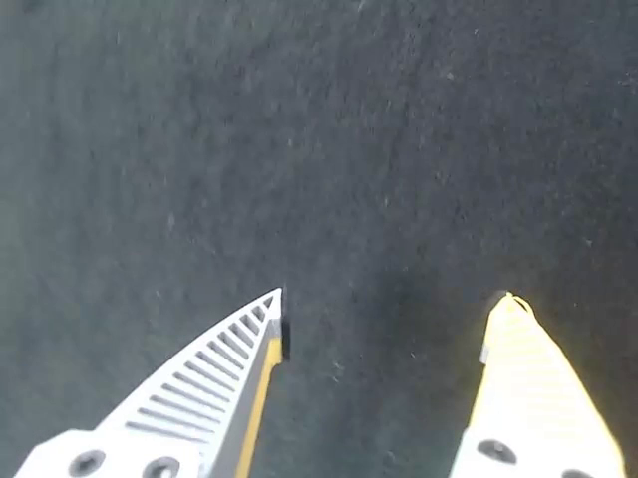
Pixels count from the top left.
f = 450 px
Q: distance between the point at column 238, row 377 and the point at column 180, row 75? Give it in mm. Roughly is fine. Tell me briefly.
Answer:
About 152mm apart.
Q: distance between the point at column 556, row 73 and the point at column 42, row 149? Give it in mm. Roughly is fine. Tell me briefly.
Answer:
About 223mm apart.
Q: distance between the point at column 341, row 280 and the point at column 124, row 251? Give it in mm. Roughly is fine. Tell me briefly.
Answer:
About 93mm apart.
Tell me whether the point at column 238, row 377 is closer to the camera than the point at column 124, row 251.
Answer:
yes
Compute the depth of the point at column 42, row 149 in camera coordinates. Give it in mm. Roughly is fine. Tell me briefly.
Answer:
Around 205mm.
